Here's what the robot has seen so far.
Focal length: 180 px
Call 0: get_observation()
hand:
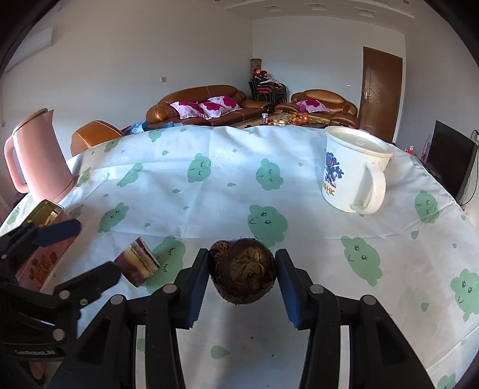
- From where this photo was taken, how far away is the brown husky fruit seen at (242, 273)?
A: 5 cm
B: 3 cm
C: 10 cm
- C
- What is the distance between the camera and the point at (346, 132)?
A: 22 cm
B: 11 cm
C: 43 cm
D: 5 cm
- A
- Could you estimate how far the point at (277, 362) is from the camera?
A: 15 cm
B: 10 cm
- B
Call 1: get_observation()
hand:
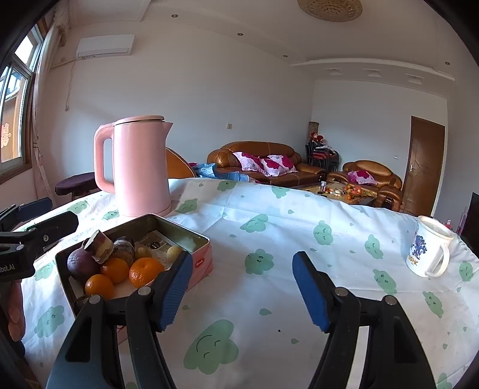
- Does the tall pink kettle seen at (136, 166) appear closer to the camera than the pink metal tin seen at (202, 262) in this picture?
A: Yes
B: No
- B
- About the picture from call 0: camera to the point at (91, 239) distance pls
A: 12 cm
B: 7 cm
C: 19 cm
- C
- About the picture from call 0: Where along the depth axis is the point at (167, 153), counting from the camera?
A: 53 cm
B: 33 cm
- B
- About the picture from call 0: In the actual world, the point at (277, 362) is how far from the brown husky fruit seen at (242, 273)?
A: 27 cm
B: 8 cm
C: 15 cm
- B
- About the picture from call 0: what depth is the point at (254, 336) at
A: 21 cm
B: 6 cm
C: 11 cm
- C
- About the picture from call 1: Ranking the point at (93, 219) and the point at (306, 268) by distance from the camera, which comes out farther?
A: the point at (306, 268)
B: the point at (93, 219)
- B
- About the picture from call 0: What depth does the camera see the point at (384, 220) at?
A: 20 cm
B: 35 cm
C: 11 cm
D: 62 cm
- A
